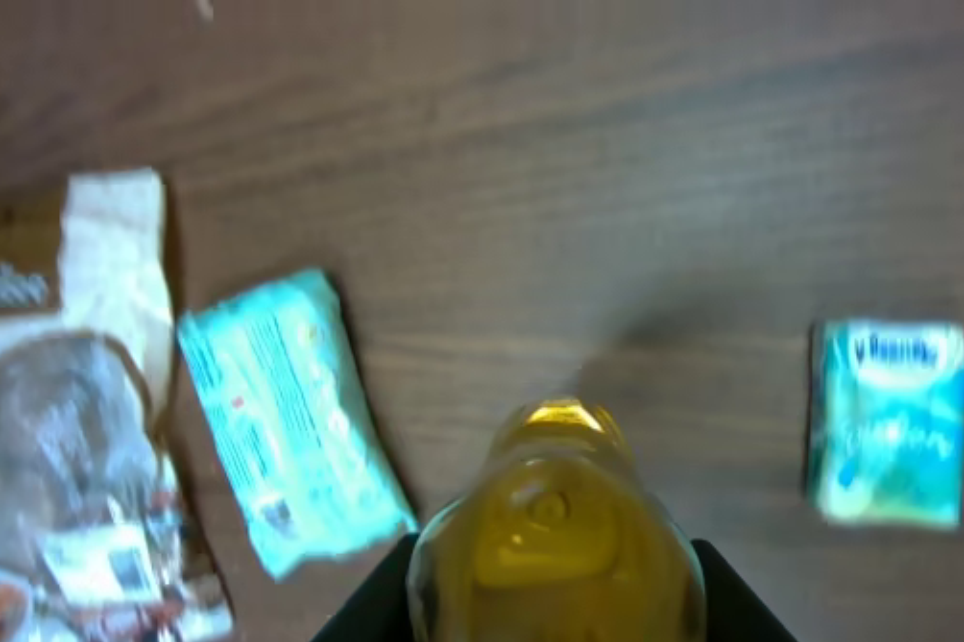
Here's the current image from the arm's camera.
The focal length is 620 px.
To get the packet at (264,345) over to the bottle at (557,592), would it have to move closer to the camera or farther from the camera? Closer.
Would the packet be too wide to fit between fingers spread 3 centimeters apart? Reply YES or NO. YES.
To be at the bottle, must the small Kleenex pack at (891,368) go farther from the camera or closer to it? Closer.
vertically in the picture, does the bottle go down or up to reach the small Kleenex pack? Up.
Horizontal direction for moving the bottle to the packet? (left/right) Left.
